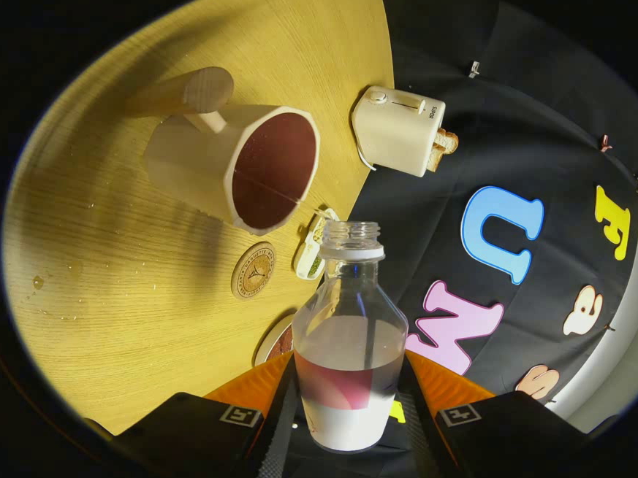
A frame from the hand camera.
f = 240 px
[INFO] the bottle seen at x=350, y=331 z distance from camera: 9.4 centimeters
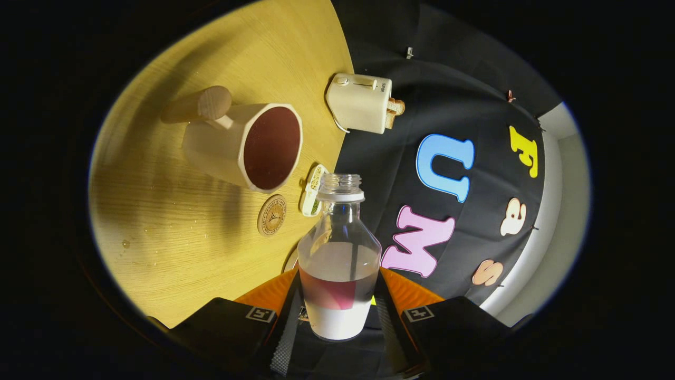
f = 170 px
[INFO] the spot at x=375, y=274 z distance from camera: 10.8 centimeters
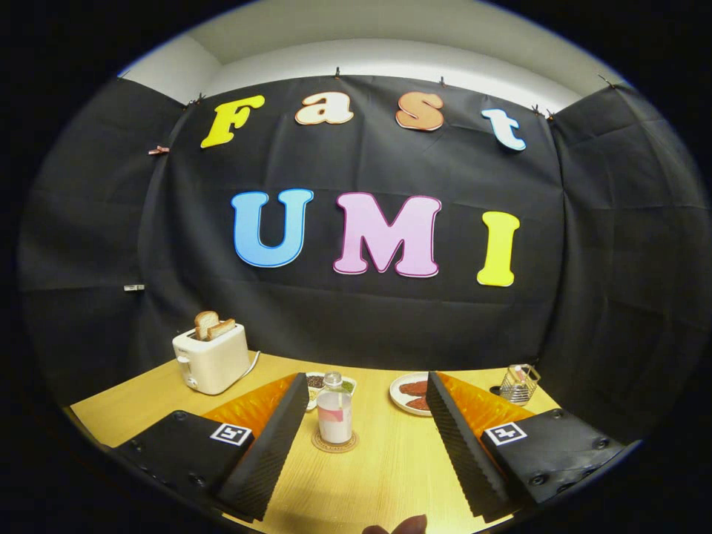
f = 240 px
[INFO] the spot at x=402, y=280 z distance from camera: 73.3 centimeters
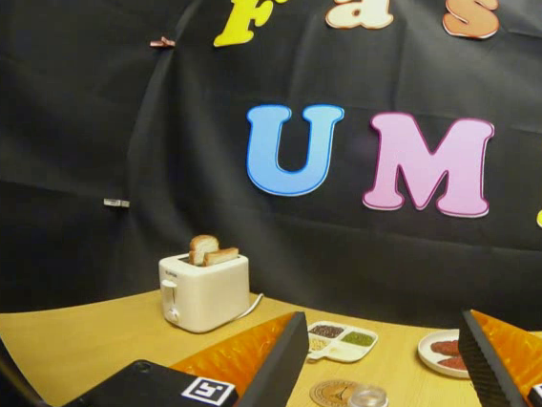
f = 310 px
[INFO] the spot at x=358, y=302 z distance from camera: 77.6 centimeters
